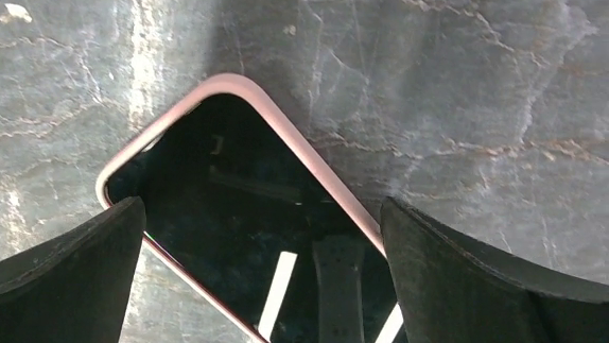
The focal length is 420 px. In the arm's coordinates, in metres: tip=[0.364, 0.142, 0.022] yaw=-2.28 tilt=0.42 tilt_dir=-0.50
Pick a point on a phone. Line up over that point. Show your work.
Phone: pixel (254, 221)
Going straight down, the gripper lands at: (263, 200)
Offset right in the image ~ -0.004 m
Offset up in the image ~ -0.010 m
Image right, in the arm's axes = (cos(yaw), sin(yaw)) = (cos(-2.28), sin(-2.28)) = (-0.651, -0.759)
Image up, in the arm's axes = (-sin(yaw), cos(yaw)) = (0.759, -0.651)
Move = offset right * image right + offset up * image up = -0.004 * (-0.651, -0.759) + (-0.010) * (0.759, -0.651) = (-0.005, 0.010) m
Target = tip + move = (0.364, 0.142) + (-0.005, 0.010) = (0.359, 0.152) m
Length of the move = sqrt((-0.005)**2 + 0.010**2) = 0.011 m
Lined up already (within 0.02 m)? 0.011 < 0.02, so yes
